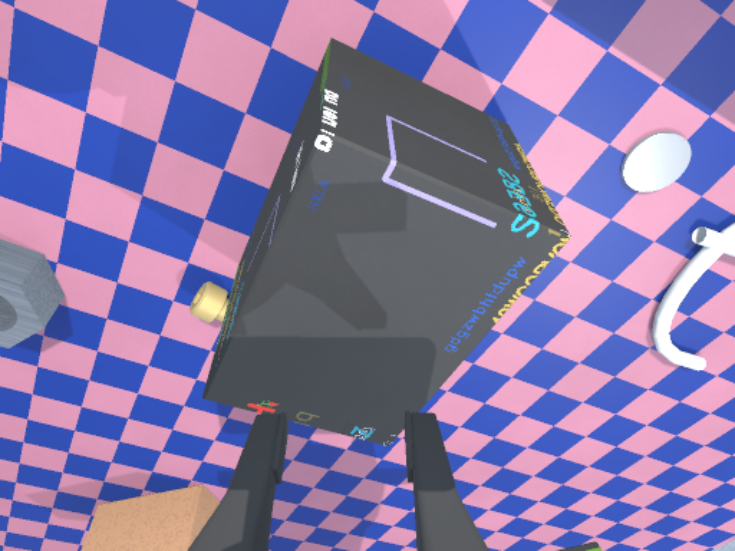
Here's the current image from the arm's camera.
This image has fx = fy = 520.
Determine if the end effector, advanced 3.4 centimetres along its pointing direction, would still be short of the bolt. Yes.
Robot, is the box at (379,253) under 2 centimetres from your finger tips? No.
Relative distance to fingertips: is the box at (151,521) or point (583,68) closer? Measured against the box at (151,521) and point (583,68), the gripper tips sit closer to point (583,68).
from the fingertips, is the coin under 20 centimetres away Yes.
Is the bolt sitting left or right of the fingertips? The lateral correction needed for the bolt is to the left.
How far off is point (55,98) from the hand's fingertips? Straight-line range from the fingertips to point (55,98): 14.1 centimetres.
How far does the hand have to reach forward to get level with point (618,502)? Point (618,502) lies ahead of the gripper tips, along the gripper axis, by 10.0 centimetres.
is point (618,502) more right than the gripper fingers Yes.
